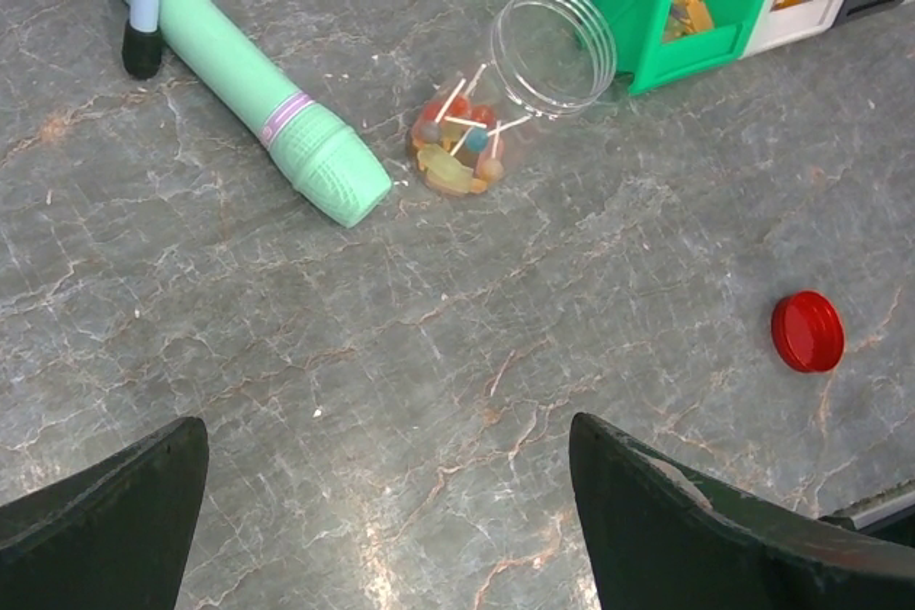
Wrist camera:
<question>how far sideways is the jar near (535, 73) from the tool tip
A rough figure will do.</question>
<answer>0.07 meters right, roughly.</answer>
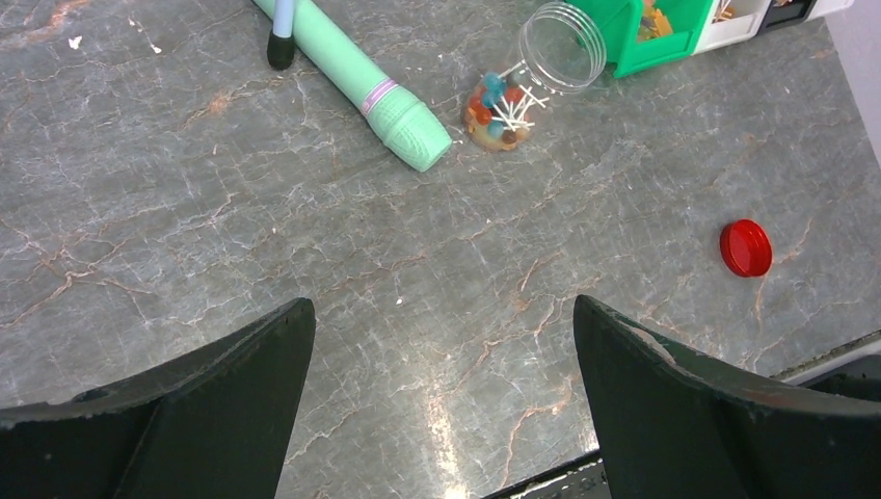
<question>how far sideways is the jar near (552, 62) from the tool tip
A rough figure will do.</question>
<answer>0.08 meters right, roughly.</answer>
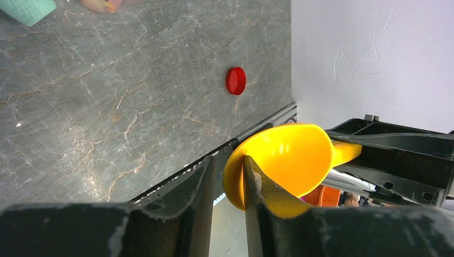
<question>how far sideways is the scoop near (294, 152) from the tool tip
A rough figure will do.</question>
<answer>0.05 meters right, roughly.</answer>
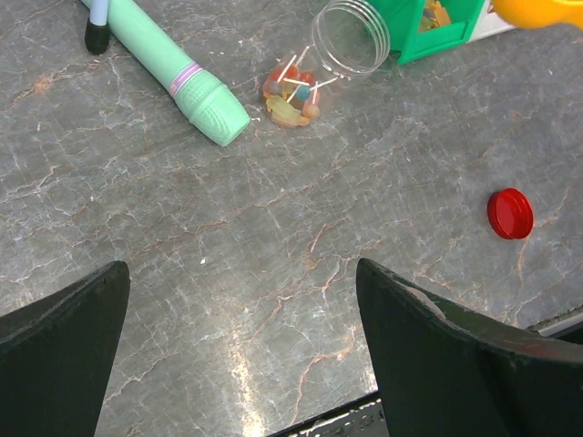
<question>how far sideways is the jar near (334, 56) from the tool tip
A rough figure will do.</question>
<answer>0.07 meters right, roughly.</answer>
